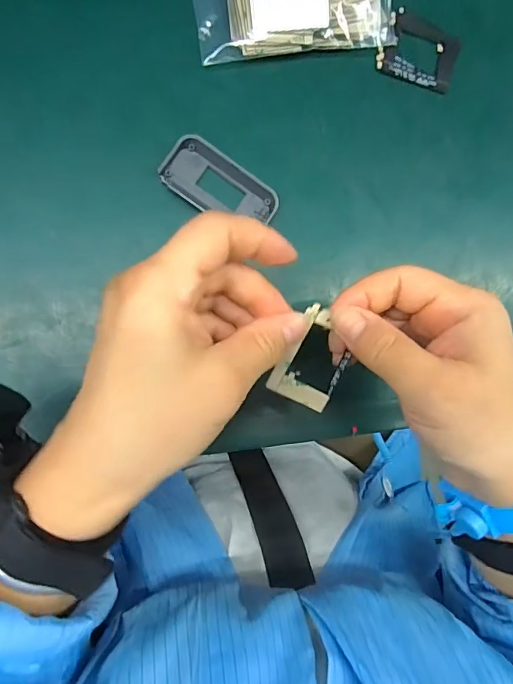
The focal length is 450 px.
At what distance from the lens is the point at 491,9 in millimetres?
338

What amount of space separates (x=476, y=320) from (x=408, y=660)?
160 millimetres

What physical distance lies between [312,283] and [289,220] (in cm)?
4.5

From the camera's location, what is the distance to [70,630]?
187 mm

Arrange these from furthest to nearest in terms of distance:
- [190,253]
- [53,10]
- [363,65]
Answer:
[363,65] → [53,10] → [190,253]

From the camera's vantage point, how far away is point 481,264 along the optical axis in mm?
330

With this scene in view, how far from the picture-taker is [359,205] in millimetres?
315

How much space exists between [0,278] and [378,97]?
0.917ft

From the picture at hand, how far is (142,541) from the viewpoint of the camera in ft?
1.109

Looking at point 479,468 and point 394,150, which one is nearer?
point 479,468

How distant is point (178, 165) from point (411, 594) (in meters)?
0.294

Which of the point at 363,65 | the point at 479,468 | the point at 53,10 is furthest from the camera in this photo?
the point at 363,65

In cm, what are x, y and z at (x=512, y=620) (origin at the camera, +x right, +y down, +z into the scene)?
(14.1, 15.4, 24.4)

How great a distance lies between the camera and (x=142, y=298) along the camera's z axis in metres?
0.169

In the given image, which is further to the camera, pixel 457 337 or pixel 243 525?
pixel 243 525

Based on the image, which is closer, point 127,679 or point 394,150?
point 127,679

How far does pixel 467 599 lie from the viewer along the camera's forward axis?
0.268 metres

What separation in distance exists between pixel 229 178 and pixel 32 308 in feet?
0.495

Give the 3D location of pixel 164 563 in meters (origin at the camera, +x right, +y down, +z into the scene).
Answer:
(-0.066, 0.160, 0.323)

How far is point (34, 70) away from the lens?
281 mm

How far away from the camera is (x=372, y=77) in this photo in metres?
0.318

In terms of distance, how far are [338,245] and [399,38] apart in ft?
0.511

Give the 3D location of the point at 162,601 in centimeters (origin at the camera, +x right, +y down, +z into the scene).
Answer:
(-5.2, 14.4, 24.7)
